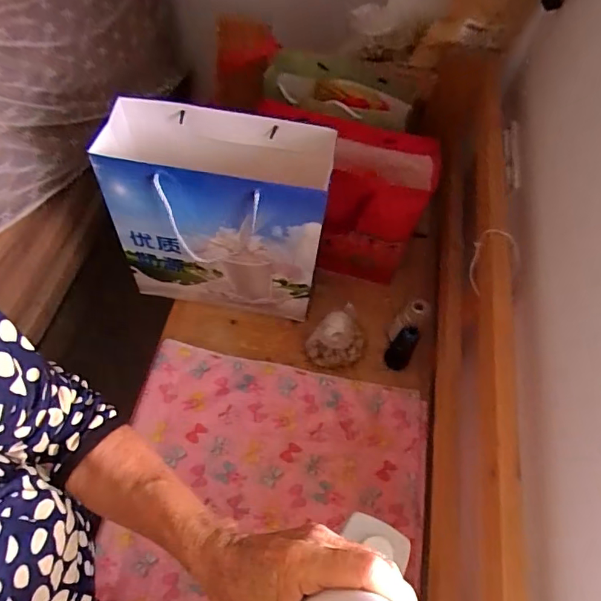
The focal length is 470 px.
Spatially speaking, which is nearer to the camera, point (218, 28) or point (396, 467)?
point (396, 467)

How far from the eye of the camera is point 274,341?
0.895 m

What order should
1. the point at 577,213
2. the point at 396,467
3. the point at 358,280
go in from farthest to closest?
the point at 577,213 > the point at 358,280 > the point at 396,467

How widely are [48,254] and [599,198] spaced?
1231mm

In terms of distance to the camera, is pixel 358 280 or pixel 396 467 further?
pixel 358 280

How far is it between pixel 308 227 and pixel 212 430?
0.375m

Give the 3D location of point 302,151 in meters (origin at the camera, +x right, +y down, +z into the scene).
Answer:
(0.002, -0.225, 0.729)

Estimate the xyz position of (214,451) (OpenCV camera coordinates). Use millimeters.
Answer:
(-140, 247, 762)

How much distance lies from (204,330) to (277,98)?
43.8cm

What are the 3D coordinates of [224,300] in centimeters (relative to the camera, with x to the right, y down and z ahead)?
(-14.4, 0.1, 88.5)

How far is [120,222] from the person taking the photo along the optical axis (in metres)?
0.743

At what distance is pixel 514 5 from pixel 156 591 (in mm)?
1078

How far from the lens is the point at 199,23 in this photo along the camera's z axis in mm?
1074

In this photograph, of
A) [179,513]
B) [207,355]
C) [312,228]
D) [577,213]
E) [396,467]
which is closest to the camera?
[179,513]

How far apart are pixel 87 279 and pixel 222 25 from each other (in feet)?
2.006

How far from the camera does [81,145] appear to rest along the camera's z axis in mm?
861

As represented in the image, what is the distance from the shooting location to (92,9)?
90.4 cm

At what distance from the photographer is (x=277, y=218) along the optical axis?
2.245 ft

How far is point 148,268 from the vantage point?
2.758 feet

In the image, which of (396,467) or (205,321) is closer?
(396,467)

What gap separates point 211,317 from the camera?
897 millimetres

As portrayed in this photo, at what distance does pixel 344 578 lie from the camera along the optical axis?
24.6 cm

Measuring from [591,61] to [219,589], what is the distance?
110.1 centimetres
